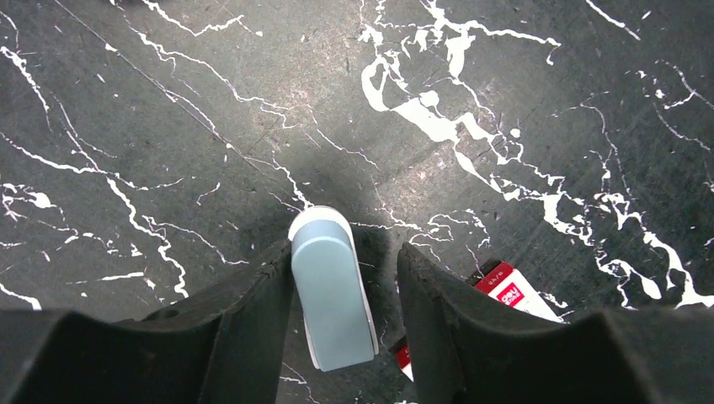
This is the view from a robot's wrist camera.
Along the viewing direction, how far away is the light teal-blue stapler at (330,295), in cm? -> I'd estimate 12.5cm.
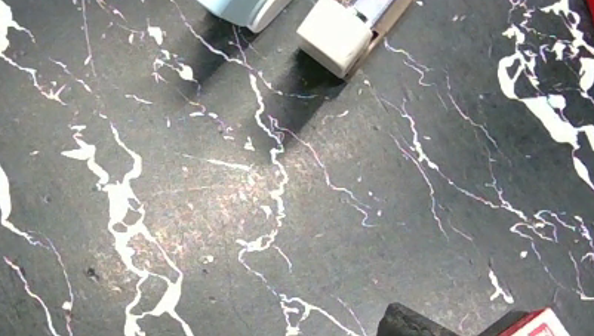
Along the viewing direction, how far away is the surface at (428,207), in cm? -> I'd estimate 28.9cm.
